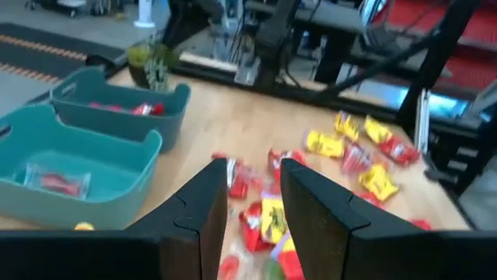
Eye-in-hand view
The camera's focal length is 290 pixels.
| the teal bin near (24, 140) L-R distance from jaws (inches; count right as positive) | -11.6 |
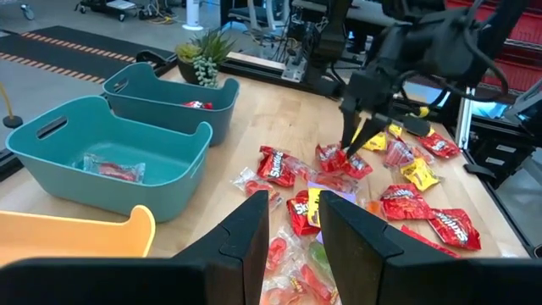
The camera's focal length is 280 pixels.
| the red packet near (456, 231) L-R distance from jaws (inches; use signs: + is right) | 9.9 |
